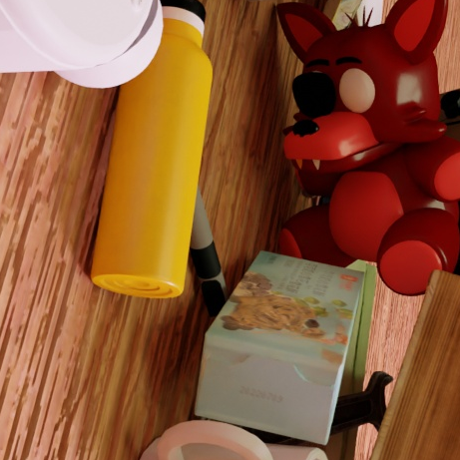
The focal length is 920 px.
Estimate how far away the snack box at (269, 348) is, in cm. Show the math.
Endpoints: (295, 257), (255, 430)
Actual size: about 10.7 cm
Size in the image = sqrt((295 - 255)^2 + (430 - 257)^2) = 178 px
Distance = focal length * actual size / size in the image = 920 * 10.7 / 178 = 55.3 cm
